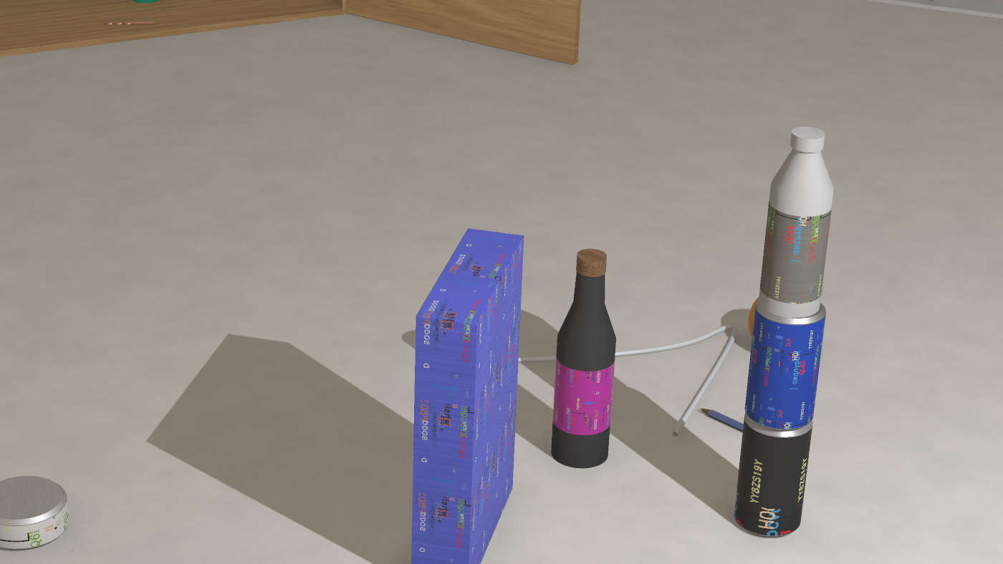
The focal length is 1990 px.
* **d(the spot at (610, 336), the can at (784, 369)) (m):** 0.21
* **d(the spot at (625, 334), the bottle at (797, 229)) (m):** 0.55
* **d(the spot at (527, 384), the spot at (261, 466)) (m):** 0.33
